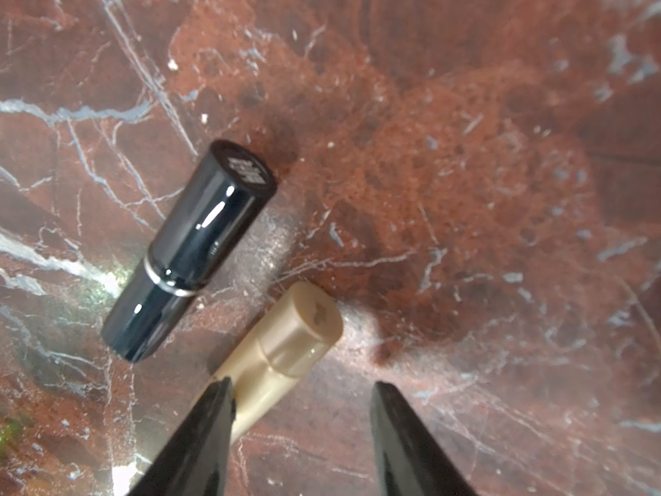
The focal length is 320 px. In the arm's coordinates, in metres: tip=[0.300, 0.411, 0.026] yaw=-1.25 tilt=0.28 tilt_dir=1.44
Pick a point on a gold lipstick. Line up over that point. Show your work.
Gold lipstick: pixel (288, 345)
Spot straight below the gripper: (304, 386)
Offset right in the image ≈ -0.005 m
Offset up in the image ≈ 0.014 m
Image right, in the arm's axes = (cos(yaw), sin(yaw)) = (cos(-1.25), sin(-1.25)) = (0.315, -0.949)
Image up, in the arm's axes = (-sin(yaw), cos(yaw)) = (0.949, 0.315)
Move = offset right * image right + offset up * image up = -0.005 * (0.315, -0.949) + 0.014 * (0.949, 0.315) = (0.012, 0.009) m
Goal = tip + move = (0.300, 0.411) + (0.012, 0.009) = (0.312, 0.420) m
Length of the move = sqrt(0.012^2 + 0.009^2) = 0.015 m
Lined up to begin with (within 0.02 m)? 0.015 < 0.02, so yes
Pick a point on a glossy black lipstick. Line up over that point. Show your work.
Glossy black lipstick: pixel (190, 252)
Spot straight below the gripper: (304, 386)
Offset right in the image ≈ -0.029 m
Offset up in the image ≈ 0.042 m
Image right, in the arm's axes = (cos(yaw), sin(yaw)) = (cos(-1.25), sin(-1.25)) = (0.315, -0.949)
Image up, in the arm's axes = (-sin(yaw), cos(yaw)) = (0.949, 0.315)
Move = offset right * image right + offset up * image up = -0.029 * (0.315, -0.949) + 0.042 * (0.949, 0.315) = (0.031, 0.041) m
Goal = tip + move = (0.300, 0.411) + (0.031, 0.041) = (0.331, 0.452) m
Length of the move = sqrt(0.031^2 + 0.041^2) = 0.051 m
Lined up to begin with (within 0.02 m)? 0.051 >= 0.02, so no
